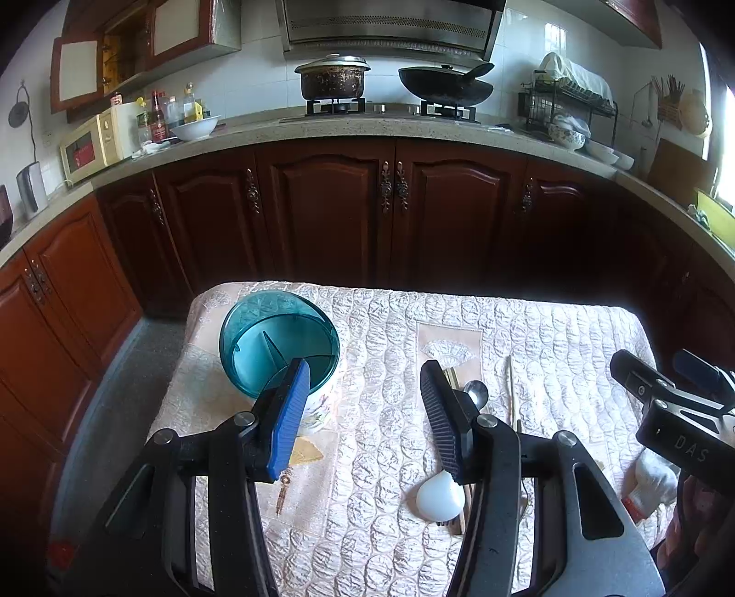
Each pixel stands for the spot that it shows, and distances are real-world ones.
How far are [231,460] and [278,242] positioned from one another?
902 millimetres

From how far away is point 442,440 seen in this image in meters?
0.084

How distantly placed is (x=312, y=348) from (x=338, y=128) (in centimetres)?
60.4

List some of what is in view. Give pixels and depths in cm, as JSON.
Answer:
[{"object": "utensil holder", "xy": [280, 348], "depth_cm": 32.2}]

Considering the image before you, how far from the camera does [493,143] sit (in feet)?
2.095

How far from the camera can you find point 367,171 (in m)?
0.740

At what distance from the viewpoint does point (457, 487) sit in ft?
0.845

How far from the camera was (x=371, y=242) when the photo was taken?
89.0 centimetres

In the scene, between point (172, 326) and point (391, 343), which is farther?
point (172, 326)

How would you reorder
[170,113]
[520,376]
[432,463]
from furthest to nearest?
[170,113] → [520,376] → [432,463]

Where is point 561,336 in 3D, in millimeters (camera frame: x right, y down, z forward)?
(330, 60, 387)

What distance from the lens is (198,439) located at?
7.0cm

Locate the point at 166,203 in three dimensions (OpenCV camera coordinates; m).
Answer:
(-0.699, -0.345, 0.780)

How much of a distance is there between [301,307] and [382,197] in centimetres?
58.1

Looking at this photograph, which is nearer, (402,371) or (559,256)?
(402,371)

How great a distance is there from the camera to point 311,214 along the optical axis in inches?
32.74

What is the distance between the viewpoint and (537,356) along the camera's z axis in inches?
15.17

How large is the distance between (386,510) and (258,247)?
2.842 ft
